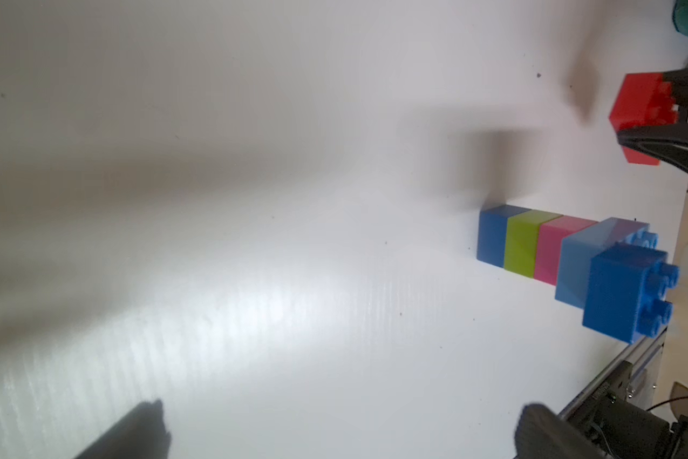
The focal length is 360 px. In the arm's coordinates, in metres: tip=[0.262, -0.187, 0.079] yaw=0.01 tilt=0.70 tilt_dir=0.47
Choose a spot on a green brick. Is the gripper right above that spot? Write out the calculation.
Green brick: pixel (522, 228)
Going straight down, the gripper lands at: (243, 323)
Offset right in the image ≈ 0.158 m
Offset up in the image ≈ 0.021 m
Image right, in the arm's axes = (cos(yaw), sin(yaw)) = (cos(0.01), sin(0.01)) = (1.000, 0.010)
Image up, in the arm's axes = (-sin(yaw), cos(yaw)) = (-0.010, 1.000)
Move = offset right × image right + offset up × image up = 0.158 × (1.000, 0.010) + 0.021 × (-0.010, 1.000) = (0.158, 0.023) m
Goal = tip + move = (0.262, -0.187) + (0.158, 0.023) = (0.420, -0.164) m
Distance to move = √(0.158² + 0.023²) = 0.160 m
Lined up (within 0.02 m)? 0.160 ≥ 0.02, so no
